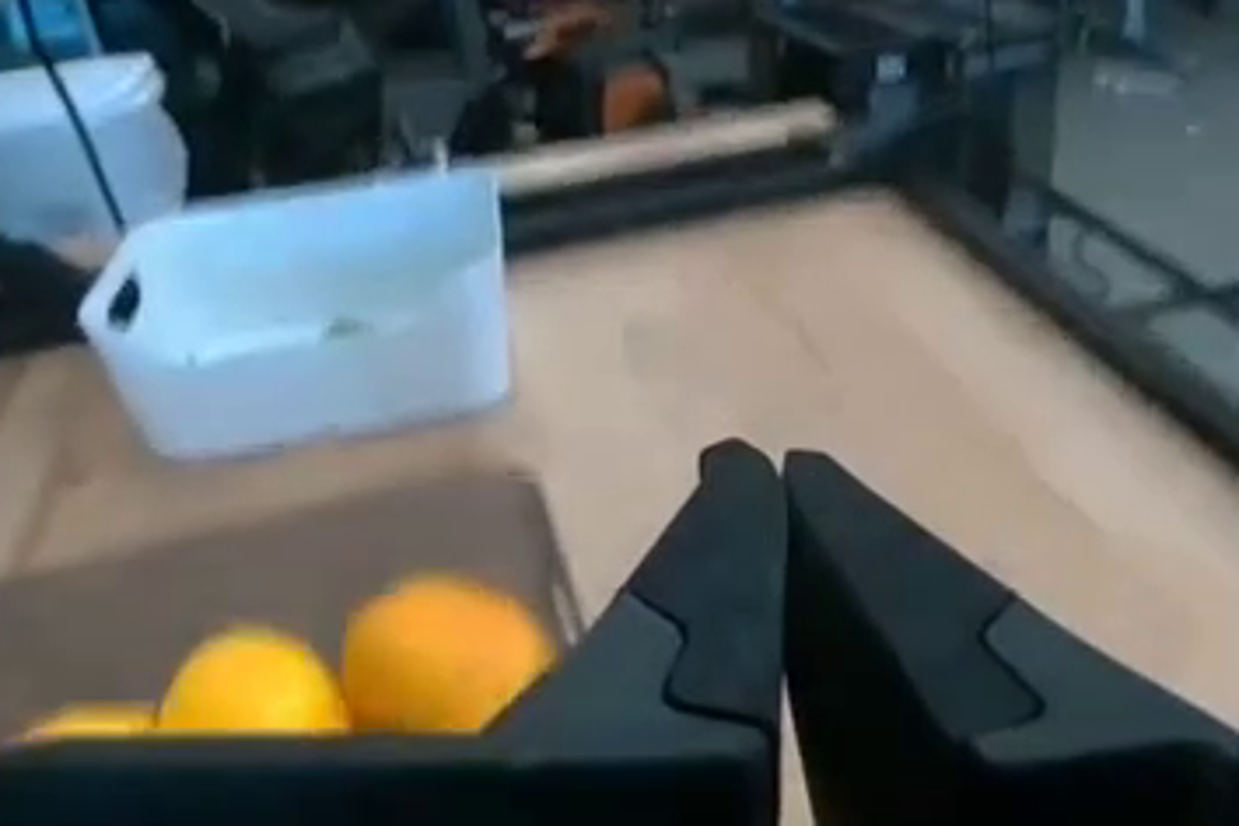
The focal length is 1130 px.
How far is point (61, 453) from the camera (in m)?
0.566
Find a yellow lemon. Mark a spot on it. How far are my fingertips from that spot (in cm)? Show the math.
Where the fingertips would meet: at (793, 490), depth: about 10.9 cm
Yellow lemon: at (250, 691), depth: about 33.4 cm
Ahead = object depth - fingertip depth = 33.4 - 10.9 = 22.5 cm
Right of the fingertips: about -14.0 cm
Down from the fingertips: about 9.8 cm
Distance = sqrt(ahead^2 + right^2 + down^2) = sqrt(22.5^2 + (-14.0)^2 + 9.8^2) = 28.3 cm
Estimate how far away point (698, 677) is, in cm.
6.3
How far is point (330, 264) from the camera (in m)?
0.636
